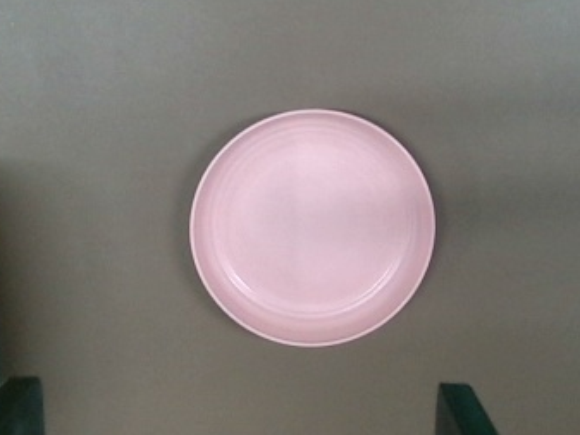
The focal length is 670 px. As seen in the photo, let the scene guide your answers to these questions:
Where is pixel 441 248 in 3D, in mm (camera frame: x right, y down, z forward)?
(129, 26, 573)

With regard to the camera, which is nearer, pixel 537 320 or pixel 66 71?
pixel 66 71

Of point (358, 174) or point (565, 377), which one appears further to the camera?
point (565, 377)

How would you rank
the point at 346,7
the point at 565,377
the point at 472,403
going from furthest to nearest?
the point at 565,377
the point at 346,7
the point at 472,403

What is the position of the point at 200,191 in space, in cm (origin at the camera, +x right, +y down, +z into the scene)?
(-7.2, -2.1, 53.5)

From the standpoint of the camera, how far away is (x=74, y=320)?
0.576 m

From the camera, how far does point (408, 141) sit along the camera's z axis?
550 millimetres

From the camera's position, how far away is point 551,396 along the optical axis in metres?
0.608

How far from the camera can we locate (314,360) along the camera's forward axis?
59.3 centimetres

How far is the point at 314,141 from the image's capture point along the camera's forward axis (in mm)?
544

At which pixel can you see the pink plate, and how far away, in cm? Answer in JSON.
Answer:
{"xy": [312, 229], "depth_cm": 56.2}

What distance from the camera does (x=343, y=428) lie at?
609 millimetres

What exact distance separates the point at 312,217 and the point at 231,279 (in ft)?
0.279

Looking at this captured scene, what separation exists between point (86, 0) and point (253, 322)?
29.4cm

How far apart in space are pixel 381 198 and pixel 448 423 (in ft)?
1.383

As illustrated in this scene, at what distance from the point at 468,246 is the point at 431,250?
4.2 centimetres

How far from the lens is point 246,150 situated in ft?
1.772

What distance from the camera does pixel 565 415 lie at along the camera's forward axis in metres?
0.612
